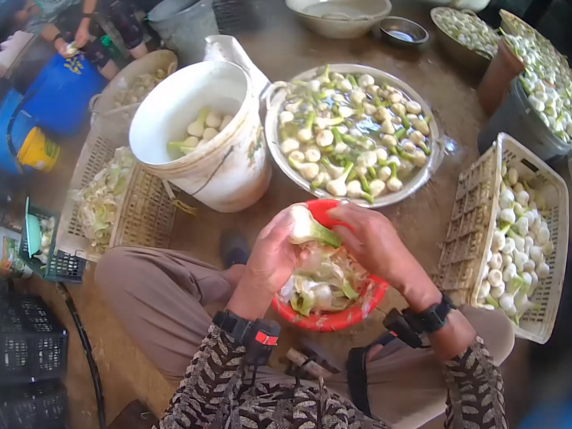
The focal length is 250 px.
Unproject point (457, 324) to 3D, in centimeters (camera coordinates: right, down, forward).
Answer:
(23.0, 14.3, 25.9)

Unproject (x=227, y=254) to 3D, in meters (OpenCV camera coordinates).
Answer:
(-0.182, 0.122, 0.769)

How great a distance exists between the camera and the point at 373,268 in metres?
0.29

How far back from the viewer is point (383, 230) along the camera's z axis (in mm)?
302

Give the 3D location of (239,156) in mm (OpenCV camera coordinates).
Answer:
(-106, -133, 567)

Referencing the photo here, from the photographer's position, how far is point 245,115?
504 millimetres

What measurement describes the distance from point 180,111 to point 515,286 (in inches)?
40.80

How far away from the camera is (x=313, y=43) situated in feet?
3.16

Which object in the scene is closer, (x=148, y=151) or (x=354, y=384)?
(x=354, y=384)

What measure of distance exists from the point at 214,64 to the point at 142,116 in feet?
0.75

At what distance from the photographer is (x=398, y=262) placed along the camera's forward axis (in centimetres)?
28.6

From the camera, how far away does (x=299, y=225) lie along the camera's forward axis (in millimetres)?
360

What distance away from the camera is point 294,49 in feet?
3.28

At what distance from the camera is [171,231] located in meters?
0.86

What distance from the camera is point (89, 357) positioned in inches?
29.05

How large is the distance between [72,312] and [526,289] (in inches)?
66.63

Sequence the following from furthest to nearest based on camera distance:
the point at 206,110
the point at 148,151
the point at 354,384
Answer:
the point at 206,110 → the point at 148,151 → the point at 354,384

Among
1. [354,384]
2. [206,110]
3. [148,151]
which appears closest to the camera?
[354,384]

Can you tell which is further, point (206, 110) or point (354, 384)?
point (206, 110)

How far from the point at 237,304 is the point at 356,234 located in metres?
0.19

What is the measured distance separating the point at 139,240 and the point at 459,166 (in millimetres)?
1135

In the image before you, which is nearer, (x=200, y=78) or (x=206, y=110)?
(x=200, y=78)

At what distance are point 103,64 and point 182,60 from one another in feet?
2.07
